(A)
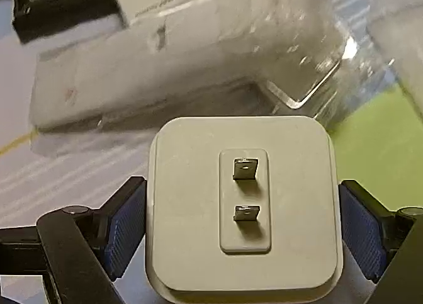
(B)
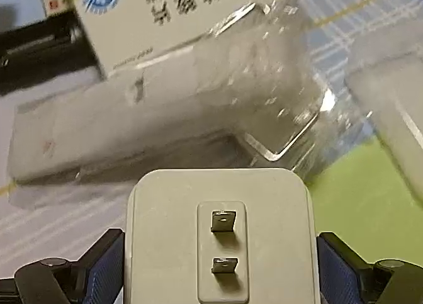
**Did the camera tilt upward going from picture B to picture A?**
No

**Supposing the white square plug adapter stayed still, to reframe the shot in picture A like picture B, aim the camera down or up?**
Up

